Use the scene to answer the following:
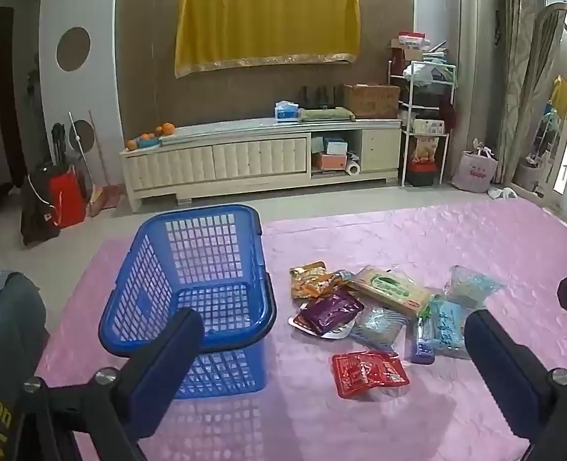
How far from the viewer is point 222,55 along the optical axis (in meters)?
1.592

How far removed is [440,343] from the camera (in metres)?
0.307

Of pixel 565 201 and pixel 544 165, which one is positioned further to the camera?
pixel 544 165

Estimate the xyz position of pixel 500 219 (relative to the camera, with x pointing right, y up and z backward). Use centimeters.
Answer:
(50.9, 2.2, -60.0)

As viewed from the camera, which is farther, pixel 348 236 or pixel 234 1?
pixel 234 1

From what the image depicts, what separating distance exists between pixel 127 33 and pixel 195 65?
0.570 meters

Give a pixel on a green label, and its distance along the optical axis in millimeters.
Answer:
(390,289), 404 millimeters

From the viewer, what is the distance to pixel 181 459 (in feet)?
0.801

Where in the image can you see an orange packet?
(310,279)

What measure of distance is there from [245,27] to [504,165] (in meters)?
1.942

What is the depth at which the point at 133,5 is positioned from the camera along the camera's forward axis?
4.554 feet

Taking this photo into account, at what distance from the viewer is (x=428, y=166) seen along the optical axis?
1.774 m

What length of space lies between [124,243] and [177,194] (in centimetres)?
113.5

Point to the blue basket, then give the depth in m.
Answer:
[186,284], 0.481 m

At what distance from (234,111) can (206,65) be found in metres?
0.358

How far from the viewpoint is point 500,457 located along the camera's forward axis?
0.190 meters

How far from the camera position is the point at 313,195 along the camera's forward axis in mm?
1758

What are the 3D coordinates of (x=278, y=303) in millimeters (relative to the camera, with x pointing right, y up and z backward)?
(-9, -107, -448)

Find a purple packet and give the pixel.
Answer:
(330,309)

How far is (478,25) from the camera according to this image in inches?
51.31

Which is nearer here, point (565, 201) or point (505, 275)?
point (505, 275)
